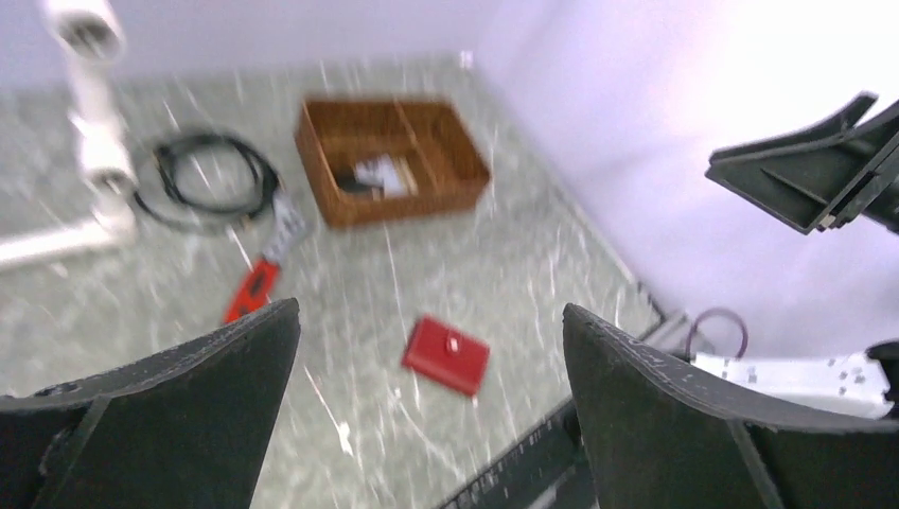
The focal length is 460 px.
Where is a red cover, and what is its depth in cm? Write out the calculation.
Pixel: (444, 355)
Edges: (411, 338), (483, 373)
Apparent span = √((483 − 411)² + (373 − 338)²) = 80 px
Real span ≈ 10.8 cm
Depth = focal length × real span / apparent span = 460 × 10.8 / 80 = 62.1 cm
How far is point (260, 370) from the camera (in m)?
0.118
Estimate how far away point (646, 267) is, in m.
0.887
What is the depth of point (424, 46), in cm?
93.7
